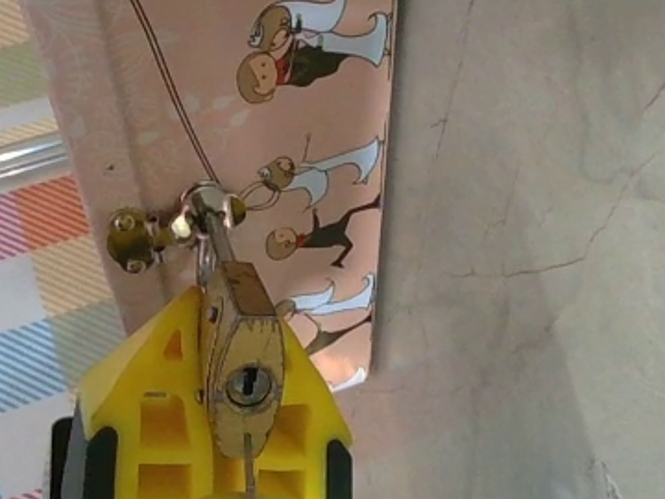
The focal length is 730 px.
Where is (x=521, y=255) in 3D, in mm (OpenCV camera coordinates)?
(42, 2, 169)

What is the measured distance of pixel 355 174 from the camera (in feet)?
0.682

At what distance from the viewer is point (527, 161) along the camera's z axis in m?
0.157

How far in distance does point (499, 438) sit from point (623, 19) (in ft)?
0.402

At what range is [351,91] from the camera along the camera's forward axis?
188 mm

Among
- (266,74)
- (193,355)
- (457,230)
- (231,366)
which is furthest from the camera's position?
(457,230)

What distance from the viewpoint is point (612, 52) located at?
126 mm

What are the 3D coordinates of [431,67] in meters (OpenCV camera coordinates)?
(0.023, -0.044, 0.179)

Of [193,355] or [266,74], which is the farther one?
[266,74]

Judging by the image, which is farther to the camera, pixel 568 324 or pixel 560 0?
pixel 568 324

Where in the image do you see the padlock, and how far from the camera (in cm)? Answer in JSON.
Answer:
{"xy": [242, 339], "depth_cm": 12.2}

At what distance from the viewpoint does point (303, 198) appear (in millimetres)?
203

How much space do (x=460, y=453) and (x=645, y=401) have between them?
0.325 feet

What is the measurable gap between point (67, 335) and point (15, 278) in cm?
9.4

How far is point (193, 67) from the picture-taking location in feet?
0.523

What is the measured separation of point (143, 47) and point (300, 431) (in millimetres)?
87

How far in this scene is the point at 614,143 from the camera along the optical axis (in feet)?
0.434

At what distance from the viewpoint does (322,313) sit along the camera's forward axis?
0.242 meters
